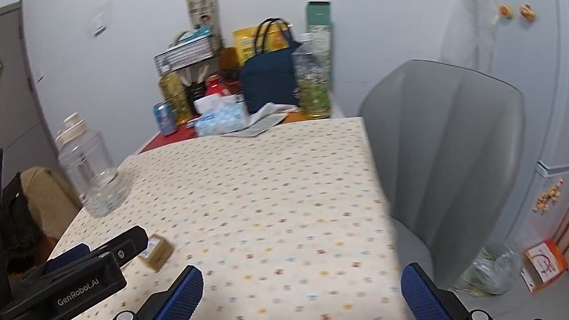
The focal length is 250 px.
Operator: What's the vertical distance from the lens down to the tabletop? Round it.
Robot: 10 inches.
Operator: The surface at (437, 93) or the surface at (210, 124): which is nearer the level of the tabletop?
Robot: The surface at (210, 124).
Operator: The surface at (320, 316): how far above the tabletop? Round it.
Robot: 0 inches.
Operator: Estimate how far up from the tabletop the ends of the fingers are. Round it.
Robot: 5 inches.
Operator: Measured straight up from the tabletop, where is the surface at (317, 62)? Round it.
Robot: 6 inches.
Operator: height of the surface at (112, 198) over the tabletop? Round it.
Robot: 1 inch.
